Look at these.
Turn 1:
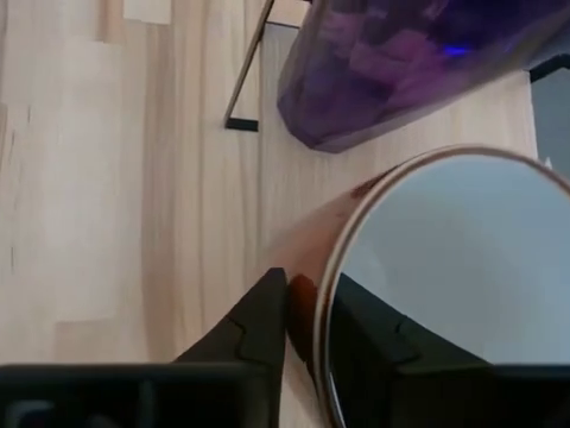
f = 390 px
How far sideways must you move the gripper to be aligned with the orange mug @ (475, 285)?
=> right: 5.7 cm
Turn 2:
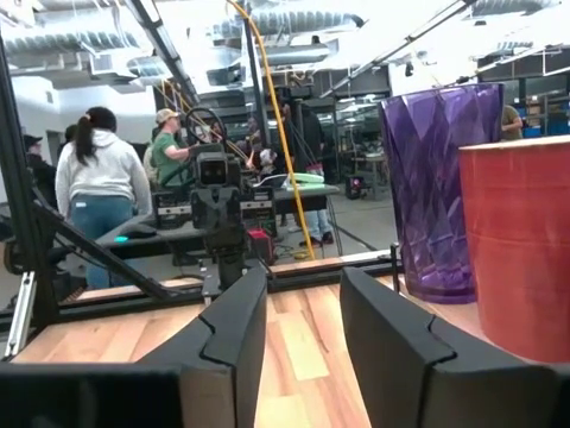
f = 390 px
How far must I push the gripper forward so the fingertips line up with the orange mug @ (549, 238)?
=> 8.4 cm
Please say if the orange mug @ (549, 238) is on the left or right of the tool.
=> right
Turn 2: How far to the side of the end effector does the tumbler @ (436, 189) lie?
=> right: 11.0 cm
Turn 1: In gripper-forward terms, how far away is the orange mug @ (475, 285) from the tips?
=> 1.7 cm
